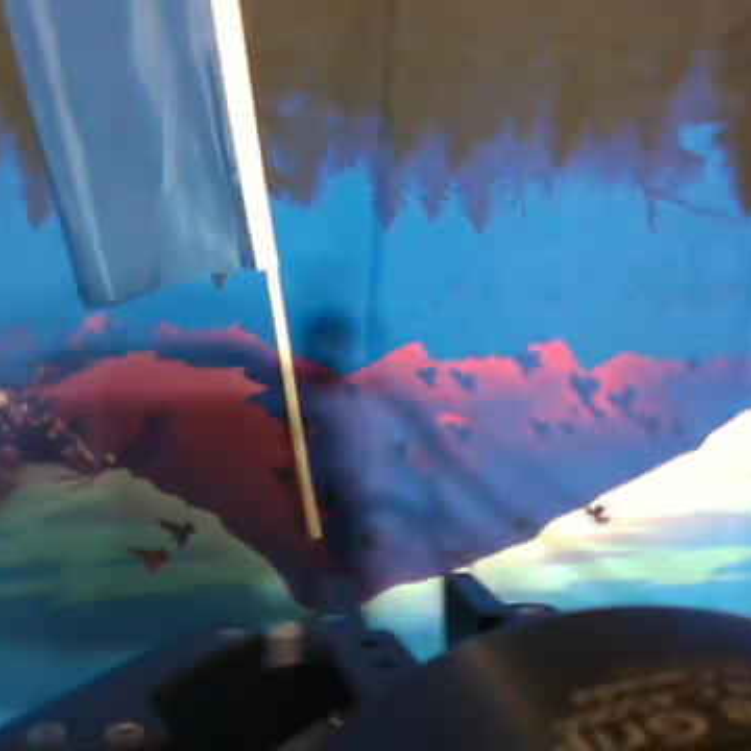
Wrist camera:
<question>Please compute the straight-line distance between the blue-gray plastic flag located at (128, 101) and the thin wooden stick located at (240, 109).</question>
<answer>Best guess: 0.052 meters.</answer>
